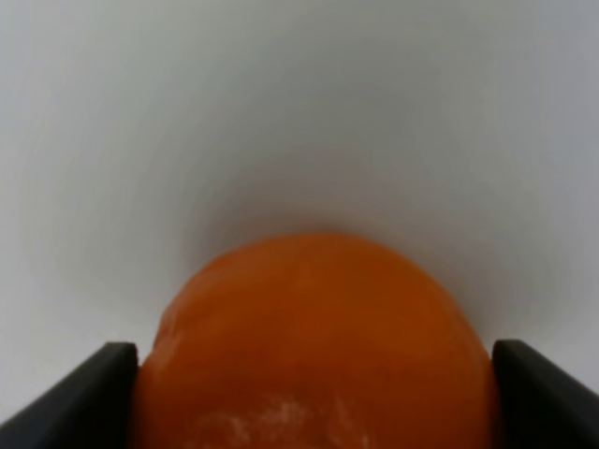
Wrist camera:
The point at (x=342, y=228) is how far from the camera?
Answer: About 140 millimeters.
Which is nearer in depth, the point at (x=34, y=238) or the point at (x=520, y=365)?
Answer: The point at (x=520, y=365).
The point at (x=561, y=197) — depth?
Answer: About 130 millimeters.
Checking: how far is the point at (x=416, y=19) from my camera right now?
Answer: About 124 millimeters.
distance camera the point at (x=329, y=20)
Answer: About 127 millimeters.
